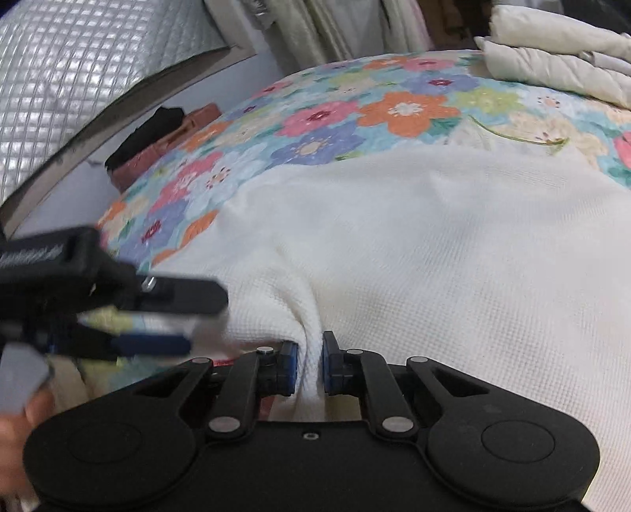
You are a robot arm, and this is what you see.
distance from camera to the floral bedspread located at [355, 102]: 46.7 cm
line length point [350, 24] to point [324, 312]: 181.2 cm
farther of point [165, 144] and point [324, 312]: point [165, 144]
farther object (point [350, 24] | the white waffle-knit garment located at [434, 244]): point [350, 24]
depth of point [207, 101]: 118.6 cm
